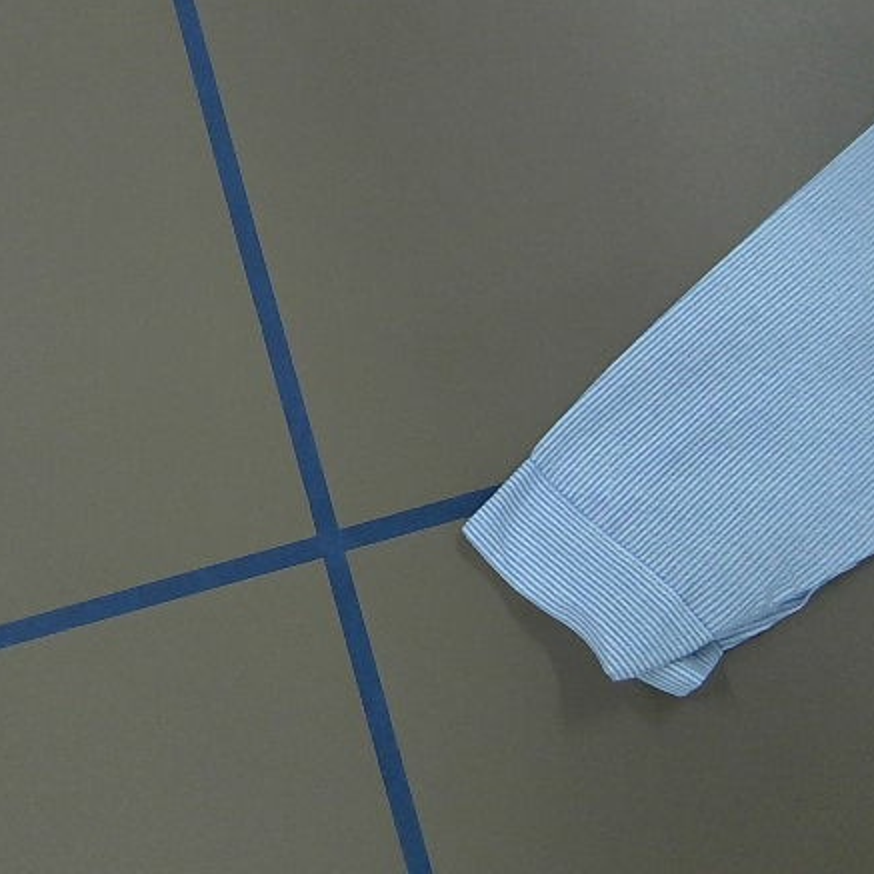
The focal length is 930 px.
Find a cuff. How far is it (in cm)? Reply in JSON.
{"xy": [547, 549], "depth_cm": 39.7}
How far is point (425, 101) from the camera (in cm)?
44.1
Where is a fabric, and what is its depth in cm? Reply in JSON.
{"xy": [787, 429], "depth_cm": 40.7}
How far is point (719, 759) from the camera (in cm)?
38.8
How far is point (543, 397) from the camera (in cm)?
41.5
